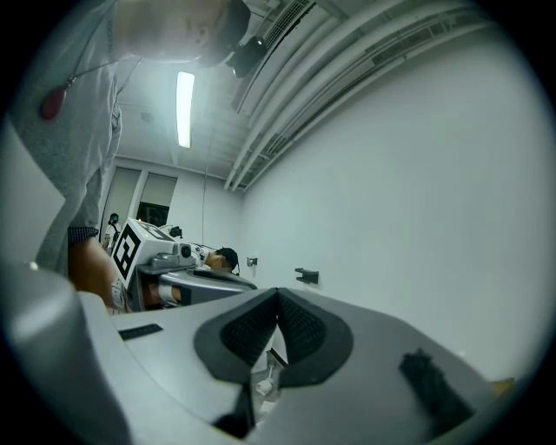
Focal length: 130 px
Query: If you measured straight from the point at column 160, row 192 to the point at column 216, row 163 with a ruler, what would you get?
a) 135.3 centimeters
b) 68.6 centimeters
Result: a)
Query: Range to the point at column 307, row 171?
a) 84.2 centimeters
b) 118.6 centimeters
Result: b)
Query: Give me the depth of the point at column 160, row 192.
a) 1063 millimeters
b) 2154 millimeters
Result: b)
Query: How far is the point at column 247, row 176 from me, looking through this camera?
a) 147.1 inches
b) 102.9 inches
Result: b)
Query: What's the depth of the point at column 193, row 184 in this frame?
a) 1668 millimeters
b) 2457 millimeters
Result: b)
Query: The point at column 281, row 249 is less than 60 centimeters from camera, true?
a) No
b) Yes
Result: a)
